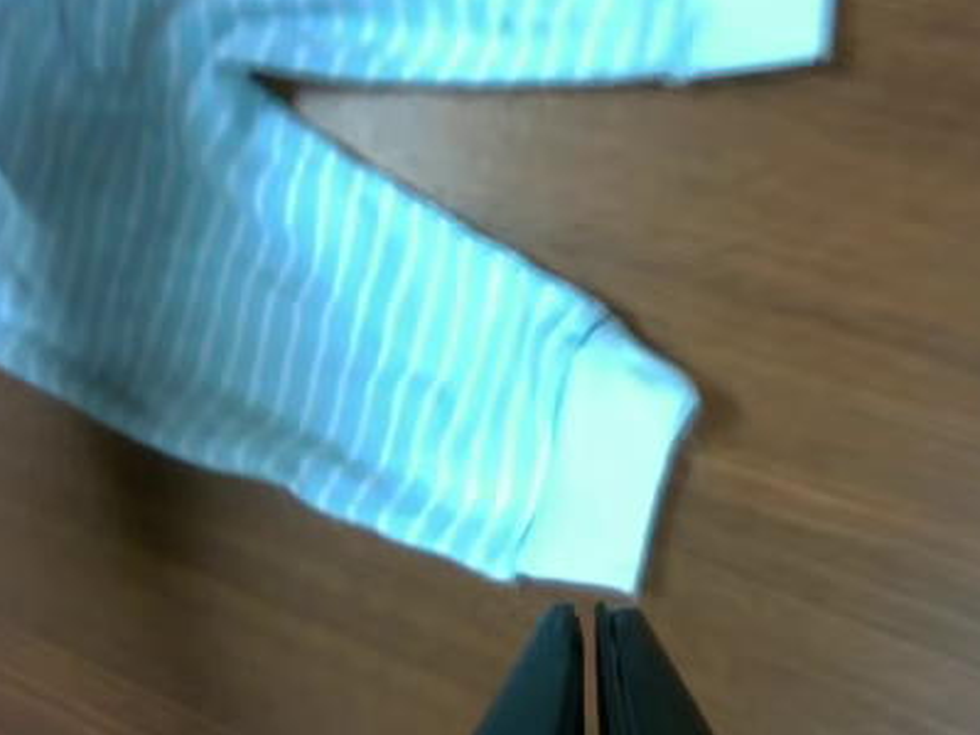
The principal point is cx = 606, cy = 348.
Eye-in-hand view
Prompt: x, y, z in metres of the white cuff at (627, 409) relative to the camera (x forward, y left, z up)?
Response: (0.209, -0.005, -0.016)

